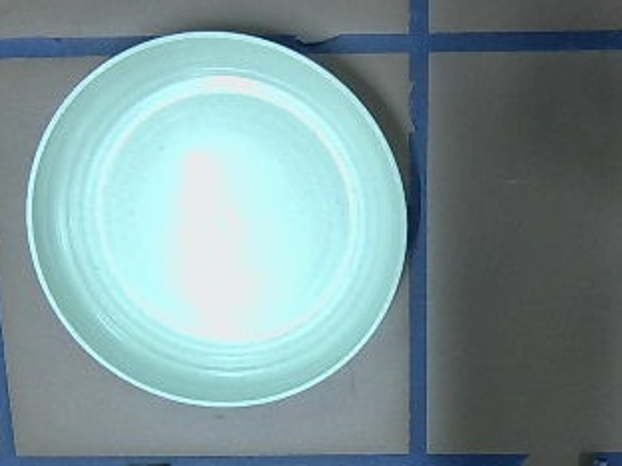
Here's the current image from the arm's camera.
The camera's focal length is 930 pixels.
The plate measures 0.195 meters across.
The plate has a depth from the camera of 0.494 meters.
